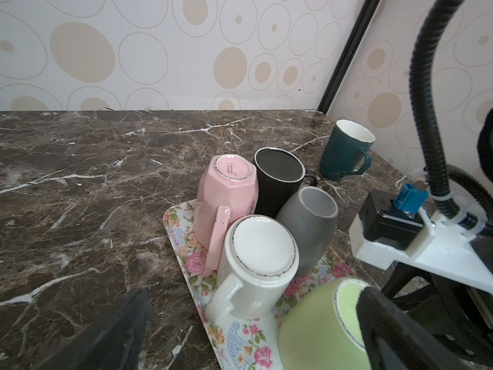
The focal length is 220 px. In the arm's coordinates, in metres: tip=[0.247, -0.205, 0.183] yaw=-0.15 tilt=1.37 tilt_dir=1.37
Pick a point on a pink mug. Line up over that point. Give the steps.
Pink mug: pixel (227, 192)
Where the gripper would land: below the image
Offset right in the image ~ -0.008 m
Offset up in the image ~ 0.138 m
Image right, in the arm's axes = (cos(yaw), sin(yaw)) = (cos(-0.15), sin(-0.15)) = (0.989, -0.149)
Image up, in the arm's axes = (-sin(yaw), cos(yaw)) = (0.149, 0.989)
Move = offset right * image right + offset up * image up = -0.008 * (0.989, -0.149) + 0.138 * (0.149, 0.989) = (0.013, 0.138) m
New position = tip + move = (0.247, -0.205) + (0.013, 0.138) = (0.260, -0.067) m
Distance to move = sqrt(0.013**2 + 0.138**2) = 0.139 m
Lined up before moving (within 0.02 m)? 0.139 >= 0.02, so no
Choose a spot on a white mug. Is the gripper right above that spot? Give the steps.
White mug: pixel (259, 258)
Where the gripper would land: below the image
Offset right in the image ~ 0.034 m
Offset up in the image ~ 0.079 m
Image right, in the arm's axes = (cos(yaw), sin(yaw)) = (cos(-0.15), sin(-0.15)) = (0.989, -0.149)
Image up, in the arm's axes = (-sin(yaw), cos(yaw)) = (0.149, 0.989)
Move = offset right * image right + offset up * image up = 0.034 * (0.989, -0.149) + 0.079 * (0.149, 0.989) = (0.045, 0.073) m
New position = tip + move = (0.247, -0.205) + (0.045, 0.073) = (0.292, -0.132) m
Distance to move = sqrt(0.045**2 + 0.073**2) = 0.086 m
Lined up (within 0.02 m)? 0.086 >= 0.02, so no
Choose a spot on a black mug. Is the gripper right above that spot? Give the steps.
Black mug: pixel (281, 169)
Where the gripper would land: below the image
Offset right in the image ~ 0.066 m
Offset up in the image ~ 0.207 m
Image right, in the arm's axes = (cos(yaw), sin(yaw)) = (cos(-0.15), sin(-0.15)) = (0.989, -0.149)
Image up, in the arm's axes = (-sin(yaw), cos(yaw)) = (0.149, 0.989)
Move = offset right * image right + offset up * image up = 0.066 * (0.989, -0.149) + 0.207 * (0.149, 0.989) = (0.096, 0.195) m
New position = tip + move = (0.247, -0.205) + (0.096, 0.195) = (0.343, -0.010) m
Distance to move = sqrt(0.096**2 + 0.195**2) = 0.217 m
Lined up (within 0.02 m)? 0.217 >= 0.02, so no
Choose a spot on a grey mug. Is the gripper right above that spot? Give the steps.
Grey mug: pixel (308, 213)
Where the gripper would land: below the image
Offset right in the image ~ 0.091 m
Offset up in the image ~ 0.132 m
Image right, in the arm's axes = (cos(yaw), sin(yaw)) = (cos(-0.15), sin(-0.15)) = (0.989, -0.149)
Image up, in the arm's axes = (-sin(yaw), cos(yaw)) = (0.149, 0.989)
Move = offset right * image right + offset up * image up = 0.091 * (0.989, -0.149) + 0.132 * (0.149, 0.989) = (0.110, 0.117) m
New position = tip + move = (0.247, -0.205) + (0.110, 0.117) = (0.357, -0.088) m
Distance to move = sqrt(0.110**2 + 0.117**2) = 0.161 m
Lined up (within 0.02 m)? 0.161 >= 0.02, so no
